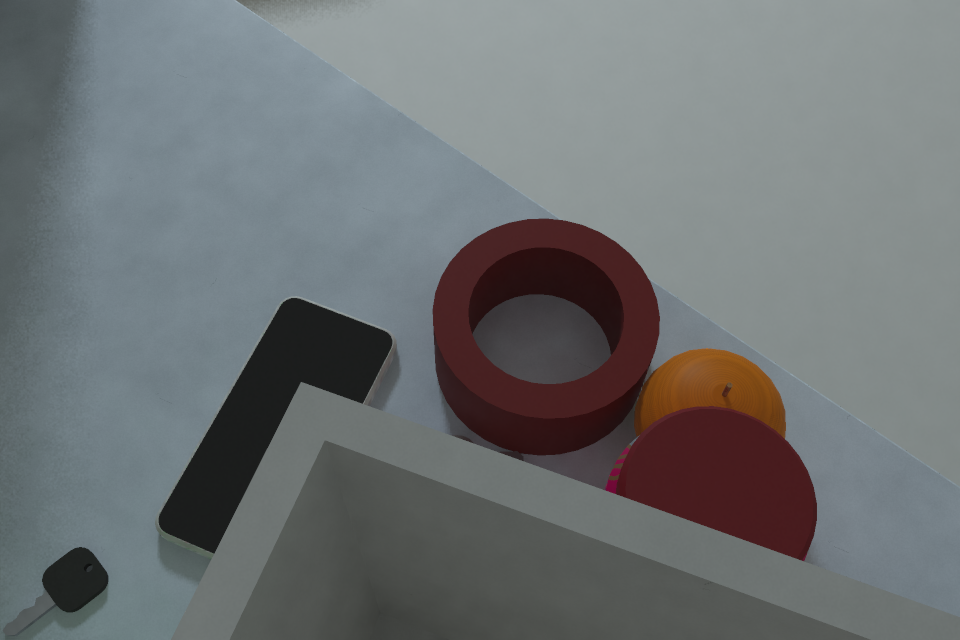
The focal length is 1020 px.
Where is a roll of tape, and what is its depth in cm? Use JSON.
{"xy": [565, 275], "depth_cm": 53.5}
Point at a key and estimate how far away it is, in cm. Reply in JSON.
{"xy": [64, 588], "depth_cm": 47.4}
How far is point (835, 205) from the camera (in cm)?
156.3
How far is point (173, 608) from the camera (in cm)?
47.5
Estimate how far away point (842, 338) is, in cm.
145.4
